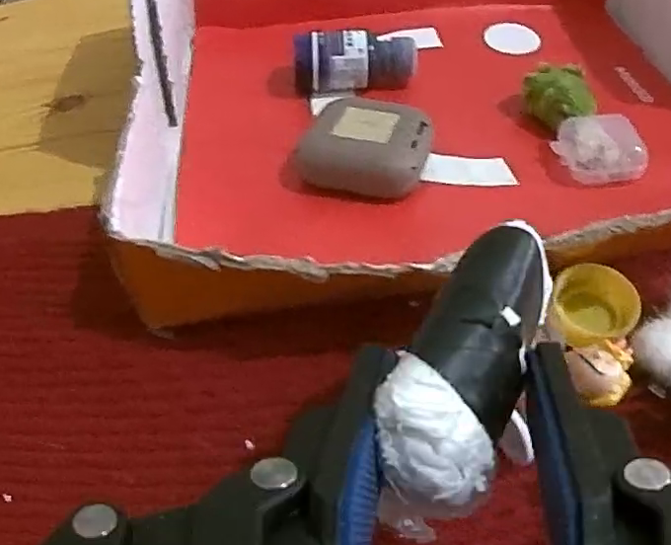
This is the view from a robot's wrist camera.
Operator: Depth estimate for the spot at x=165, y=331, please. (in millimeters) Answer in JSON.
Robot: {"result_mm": 199}
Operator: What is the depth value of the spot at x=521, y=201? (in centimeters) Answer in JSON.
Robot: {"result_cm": 22.6}
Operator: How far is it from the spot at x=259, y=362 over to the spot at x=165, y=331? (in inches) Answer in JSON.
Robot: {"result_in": 1.4}
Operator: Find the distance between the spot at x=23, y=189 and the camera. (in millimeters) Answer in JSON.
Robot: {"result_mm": 253}
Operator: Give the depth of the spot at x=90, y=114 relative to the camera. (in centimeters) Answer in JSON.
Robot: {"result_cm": 29.1}
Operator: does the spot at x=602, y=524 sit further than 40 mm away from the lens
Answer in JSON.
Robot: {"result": true}
